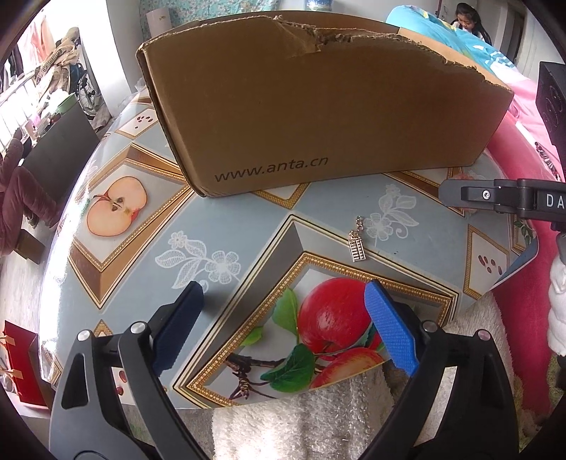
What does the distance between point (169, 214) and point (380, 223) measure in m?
0.15

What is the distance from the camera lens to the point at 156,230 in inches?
5.41

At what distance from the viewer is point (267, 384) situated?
0.09 metres

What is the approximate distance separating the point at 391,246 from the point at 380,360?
0.07 metres

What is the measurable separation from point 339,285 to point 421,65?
0.453ft

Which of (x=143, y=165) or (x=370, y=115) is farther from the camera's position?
(x=143, y=165)

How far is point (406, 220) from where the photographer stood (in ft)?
0.46

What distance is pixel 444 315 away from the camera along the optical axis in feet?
0.34

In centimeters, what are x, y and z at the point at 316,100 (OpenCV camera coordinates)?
(1.6, -6.5, 9.8)

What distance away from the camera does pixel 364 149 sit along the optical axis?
13.7 centimetres

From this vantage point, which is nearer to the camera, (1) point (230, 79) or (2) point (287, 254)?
(1) point (230, 79)

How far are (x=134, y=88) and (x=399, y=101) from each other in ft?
6.19

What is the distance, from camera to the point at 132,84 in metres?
1.10

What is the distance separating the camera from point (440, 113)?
0.11 m

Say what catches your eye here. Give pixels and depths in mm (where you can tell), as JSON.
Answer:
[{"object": "box", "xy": [318, 106], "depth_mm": 102}, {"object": "white fluffy towel", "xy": [301, 421]}, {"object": "table", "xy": [226, 226], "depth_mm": 140}, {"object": "small silver abacus-shaped pendant", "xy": [358, 245], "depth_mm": 131}]

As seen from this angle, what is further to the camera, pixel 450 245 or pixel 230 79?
pixel 450 245

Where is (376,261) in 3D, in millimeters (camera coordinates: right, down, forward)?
(57, 22, 126)

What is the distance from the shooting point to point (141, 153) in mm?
183
